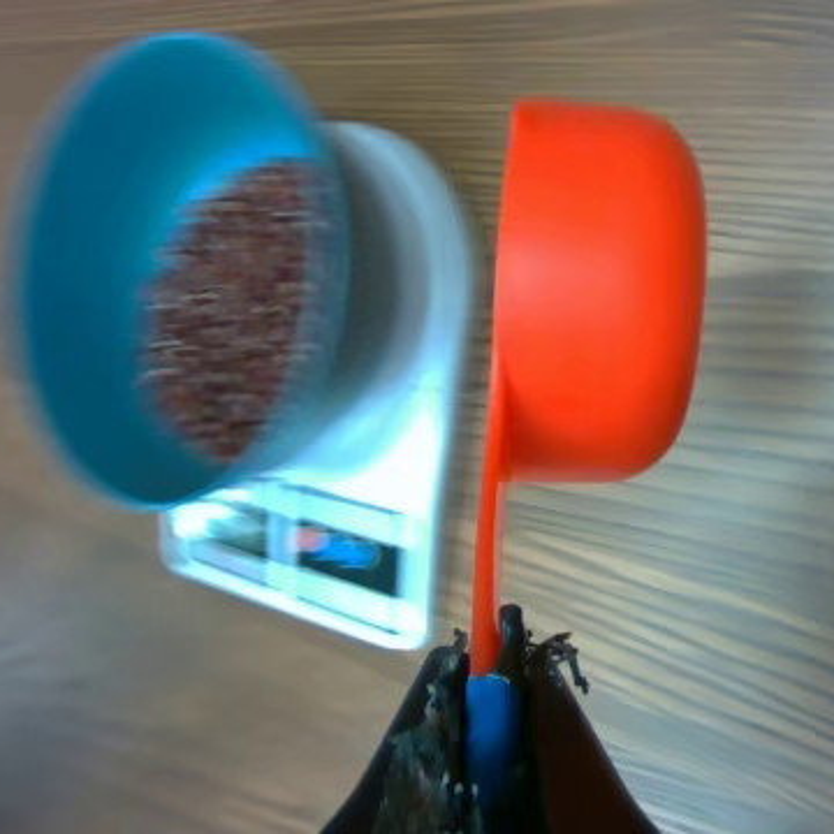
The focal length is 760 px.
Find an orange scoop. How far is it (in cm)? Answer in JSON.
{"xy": [598, 293], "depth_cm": 9.9}
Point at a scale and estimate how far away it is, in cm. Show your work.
Position in the image: (316, 540)
Endpoints: (282, 610), (434, 167)
Size in the image = sqrt((434 - 282)^2 + (610 - 167)^2) = 468 px
True size ≈ 21.2 cm
Depth = focal length * true size / size in the image = 760 * 21.2 / 468 = 34.4 cm
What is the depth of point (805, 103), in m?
0.264
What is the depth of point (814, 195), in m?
0.263
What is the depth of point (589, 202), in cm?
10.0
